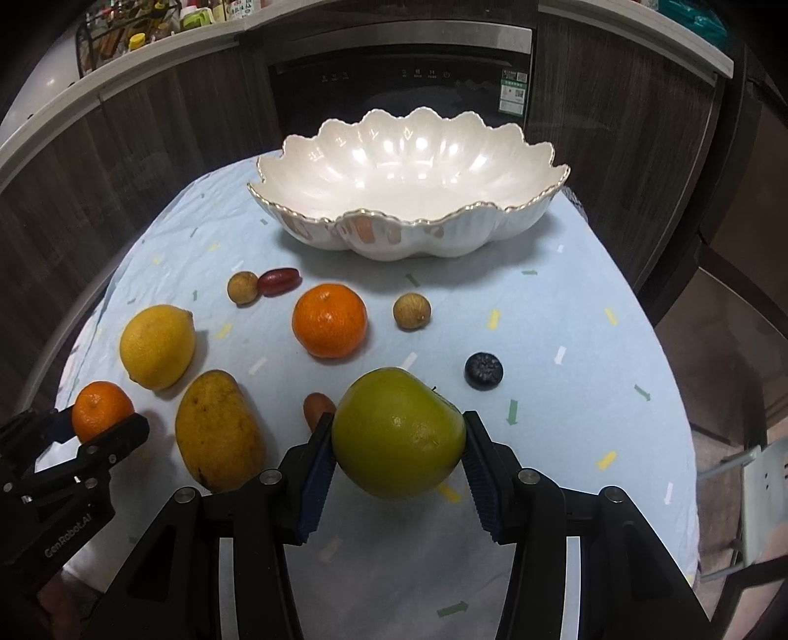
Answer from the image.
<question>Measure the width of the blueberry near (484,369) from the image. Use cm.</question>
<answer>About 2 cm.</answer>
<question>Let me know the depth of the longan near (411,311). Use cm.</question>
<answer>About 18 cm from the camera.</answer>
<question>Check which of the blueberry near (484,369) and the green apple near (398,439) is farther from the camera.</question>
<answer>The blueberry is further.</answer>
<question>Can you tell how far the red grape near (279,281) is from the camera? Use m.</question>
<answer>Roughly 0.21 m from the viewpoint.</answer>
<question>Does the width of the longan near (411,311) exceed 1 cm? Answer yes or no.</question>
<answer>yes</answer>
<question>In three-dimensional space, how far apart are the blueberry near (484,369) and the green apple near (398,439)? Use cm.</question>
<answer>About 9 cm, straight-line.</answer>
